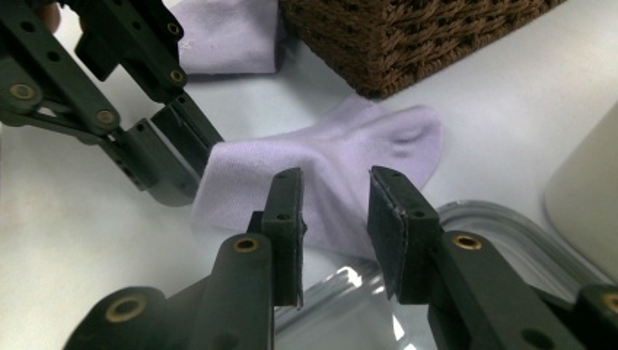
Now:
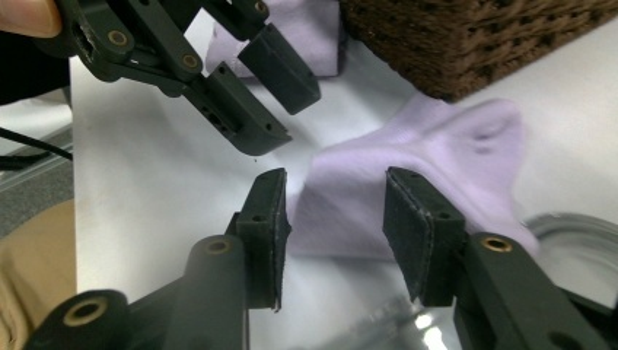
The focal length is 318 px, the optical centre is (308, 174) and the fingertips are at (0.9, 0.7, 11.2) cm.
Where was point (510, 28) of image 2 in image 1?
[428, 29]
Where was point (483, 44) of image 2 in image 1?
[403, 44]
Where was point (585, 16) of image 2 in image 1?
[500, 20]
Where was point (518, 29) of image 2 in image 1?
[436, 31]
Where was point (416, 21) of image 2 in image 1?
[343, 21]
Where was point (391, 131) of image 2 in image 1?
[321, 127]
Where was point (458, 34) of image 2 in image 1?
[376, 34]
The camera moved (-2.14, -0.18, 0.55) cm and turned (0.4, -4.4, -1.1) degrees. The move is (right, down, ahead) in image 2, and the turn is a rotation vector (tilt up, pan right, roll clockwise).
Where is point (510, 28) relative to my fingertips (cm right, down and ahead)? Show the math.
In image 1: (428, 29)
Lens distortion: small
Without the rotation = (428, 29) rotated by (-0.4, 4.4, 1.1) degrees = (459, 30)
Parallax in x = 459 - 510 = -51 px
Pixels from centre = 459 - 308 = 151 px
Depth = (focal length * move right - pixels from centre * move ahead) / parallax = (318 * (-2.14) - 151 * 0.55) / (-51) = (-680.52 - 83.05) / (-51) = -763.57 / (-51) = 15.0 cm
Right of the camera = (x - centre x) * depth / focal length = (510 - 308) * 15.0 / 318 = 9.5 cm
Down from the camera = (y - centre y) * depth / focal length = (28 - 174) * 15.0 / 318 = -6.9 cm
From the fingertips = (right, down, depth) - fingertips = (9.5, -6.9, 15.0) - (0.9, 0.7, 11.2) = (8.6, -7.6, 3.8) cm
If I closed now, would that point be between the fingertips? no
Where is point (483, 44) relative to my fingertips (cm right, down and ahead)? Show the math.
In image 1: (403, 44)
Lens distortion: small
Without the rotation = (403, 44) rotated by (-0.4, 4.4, 1.1) degrees = (433, 45)
Parallax in x = 433 - 483 = -50 px
Pixels from centre = 433 - 308 = 125 px
Depth = (focal length * move right - pixels from centre * move ahead) / parallax = (318 * (-2.14) - 125 * 0.55) / (-50) = (-680.52 - 68.75) / (-50) = -749.27 / (-50) = 15.0 cm
Right of the camera = (x - centre x) * depth / focal length = (483 - 308) * 15.0 / 318 = 8.3 cm
Down from the camera = (y - centre y) * depth / focal length = (44 - 174) * 15.0 / 318 = -6.1 cm
From the fingertips = (right, down, depth) - fingertips = (8.3, -6.1, 15.0) - (0.9, 0.7, 11.2) = (7.4, -6.8, 3.8) cm
If I closed now, would that point be between the fingertips? no
